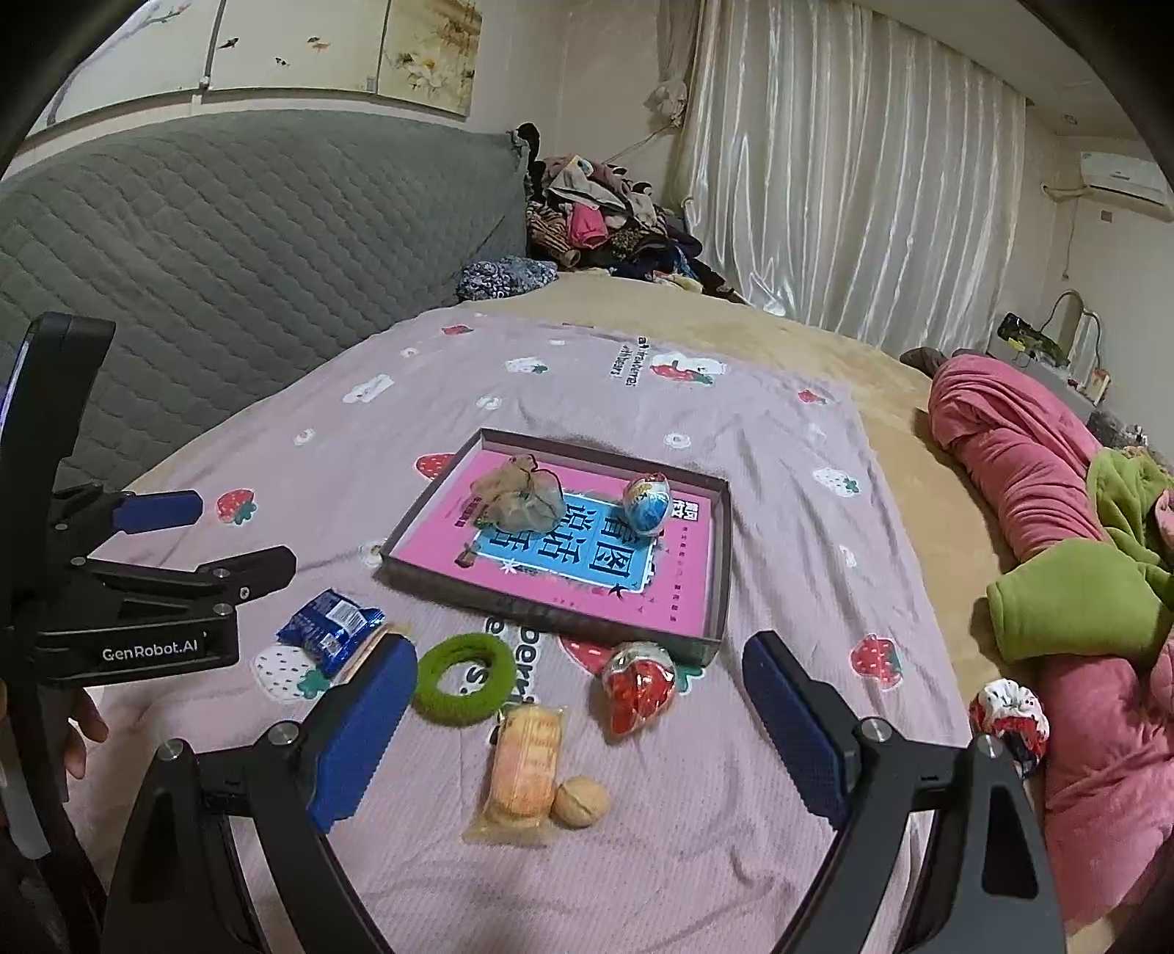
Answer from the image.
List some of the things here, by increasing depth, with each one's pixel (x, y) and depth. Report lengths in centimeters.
- packaged bread: [517, 806]; 22.1 cm
- pink blanket: [706, 842]; 22.7 cm
- green fuzzy ring: [438, 707]; 27.8 cm
- red foil chocolate egg: [638, 679]; 28.2 cm
- blue snack packet: [331, 627]; 31.2 cm
- blue chocolate egg: [647, 500]; 43.5 cm
- clothes pile: [582, 213]; 157.1 cm

